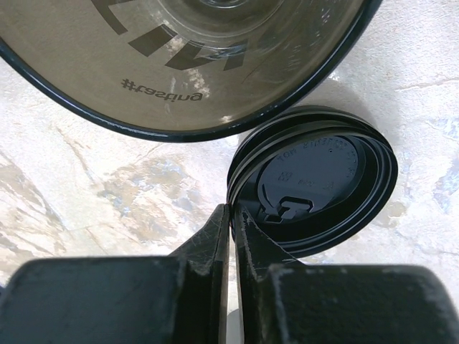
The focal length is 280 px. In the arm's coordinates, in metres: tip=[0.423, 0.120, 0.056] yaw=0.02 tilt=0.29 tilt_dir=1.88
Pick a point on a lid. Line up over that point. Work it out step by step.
Lid: at (155, 69)
Spot straight below the gripper: (234, 199)
Gap right in the picture ≈ -0.022 m
Gap up in the picture ≈ 0.076 m
Picture right, in the arm's axes = (cos(yaw), sin(yaw)) = (cos(0.02), sin(0.02)) = (1.000, 0.020)
Picture up, in the arm's axes = (-sin(yaw), cos(yaw)) = (-0.020, 1.000)
Move = gap right × picture right + gap up × picture up = -0.022 × (1.000, 0.020) + 0.076 × (-0.020, 1.000) = (-0.024, 0.076) m
Goal = tip + move = (0.423, 0.120) + (-0.024, 0.076) = (0.399, 0.196) m
Length of the move = √((-0.024)² + 0.076²) = 0.080 m
Lined up already (within 0.02 m)? 0.080 ≥ 0.02, so no
